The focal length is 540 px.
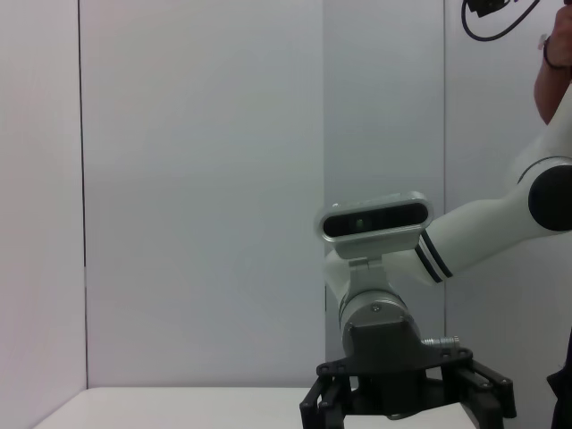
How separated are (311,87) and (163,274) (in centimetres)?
35.5

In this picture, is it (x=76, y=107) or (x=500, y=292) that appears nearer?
(x=76, y=107)

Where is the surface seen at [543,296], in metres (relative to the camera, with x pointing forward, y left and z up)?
(1.178, -0.565, -0.170)

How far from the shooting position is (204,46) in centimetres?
81.2

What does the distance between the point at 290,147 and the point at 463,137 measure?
1.476ft

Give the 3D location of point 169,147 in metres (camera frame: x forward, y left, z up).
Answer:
(0.814, 0.165, 0.103)

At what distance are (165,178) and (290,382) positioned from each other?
35.7cm

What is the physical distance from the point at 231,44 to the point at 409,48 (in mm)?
426

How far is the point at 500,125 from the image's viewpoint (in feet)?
3.543

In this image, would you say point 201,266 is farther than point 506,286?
No

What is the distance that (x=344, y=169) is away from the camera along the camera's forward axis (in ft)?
3.548

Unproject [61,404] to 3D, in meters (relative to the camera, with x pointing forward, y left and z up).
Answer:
(0.753, 0.299, -0.257)

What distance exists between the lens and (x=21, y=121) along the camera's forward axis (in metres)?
0.680

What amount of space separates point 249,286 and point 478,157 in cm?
56.0

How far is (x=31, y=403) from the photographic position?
685 mm

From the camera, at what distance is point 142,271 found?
81.6cm

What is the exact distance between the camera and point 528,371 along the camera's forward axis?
3.871ft

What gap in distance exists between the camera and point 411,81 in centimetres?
107.4

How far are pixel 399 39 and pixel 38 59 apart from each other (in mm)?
668

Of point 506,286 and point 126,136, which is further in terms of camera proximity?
point 506,286

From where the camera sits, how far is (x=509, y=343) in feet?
3.873
